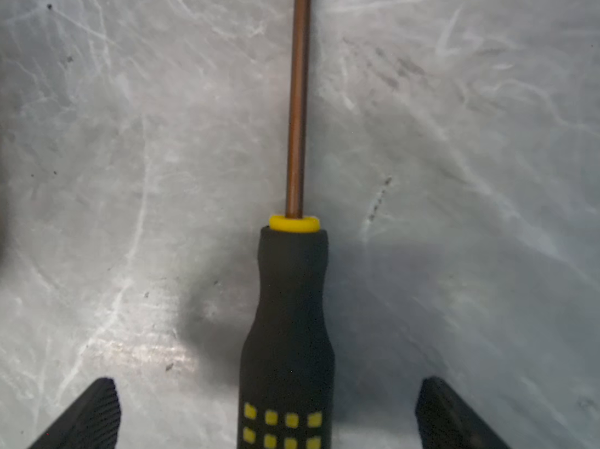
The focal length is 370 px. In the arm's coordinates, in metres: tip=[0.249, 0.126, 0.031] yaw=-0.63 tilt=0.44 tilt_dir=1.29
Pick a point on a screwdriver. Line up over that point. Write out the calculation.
Screwdriver: at (285, 381)
Going straight down, the gripper lands at: (273, 398)
Gap right in the image ≈ 0.003 m
Gap up in the image ≈ 0.006 m
Image right, in the arm's axes = (cos(yaw), sin(yaw)) = (cos(-0.63), sin(-0.63)) = (0.808, -0.589)
Image up, in the arm's axes = (-sin(yaw), cos(yaw)) = (0.589, 0.808)
Move = gap right × image right + gap up × image up = 0.003 × (0.808, -0.589) + 0.006 × (0.589, 0.808) = (0.006, 0.003) m
New position = tip + move = (0.249, 0.126) + (0.006, 0.003) = (0.255, 0.129) m
Length of the move = √(0.006² + 0.003²) = 0.007 m
Lined up already (within 0.02 m)? 0.007 < 0.02, so yes
